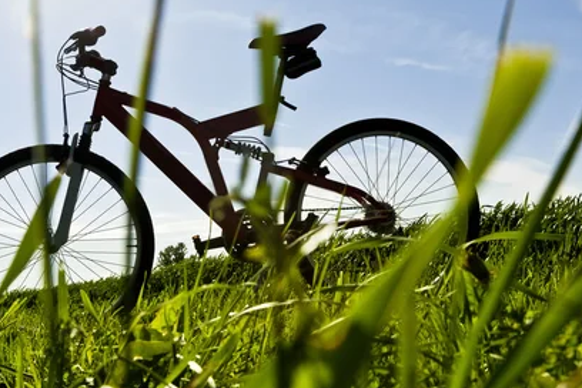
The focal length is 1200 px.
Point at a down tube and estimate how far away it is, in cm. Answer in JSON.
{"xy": [170, 166], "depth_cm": 399.4}
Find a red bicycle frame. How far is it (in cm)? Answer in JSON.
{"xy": [208, 149], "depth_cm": 390.5}
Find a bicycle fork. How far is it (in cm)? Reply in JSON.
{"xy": [72, 187], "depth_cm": 394.3}
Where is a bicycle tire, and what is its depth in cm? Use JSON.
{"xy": [24, 161], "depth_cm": 393.2}
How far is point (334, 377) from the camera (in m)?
1.525
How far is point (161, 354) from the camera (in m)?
1.916
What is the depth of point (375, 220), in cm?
396.0
